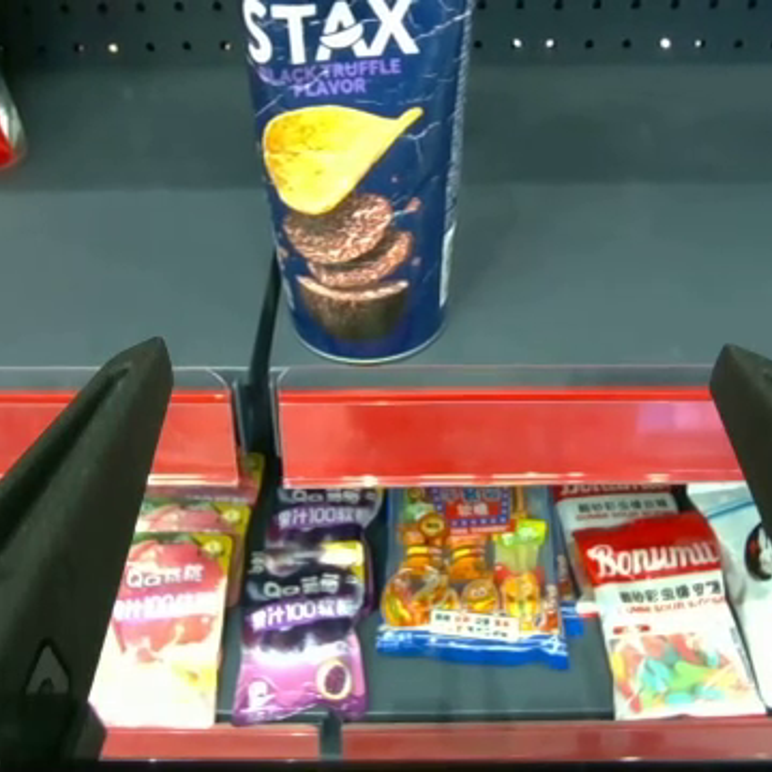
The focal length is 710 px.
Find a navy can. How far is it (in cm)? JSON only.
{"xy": [354, 61], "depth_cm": 20.1}
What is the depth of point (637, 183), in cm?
37.3
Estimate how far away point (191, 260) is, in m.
0.333
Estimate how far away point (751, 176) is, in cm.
37.7
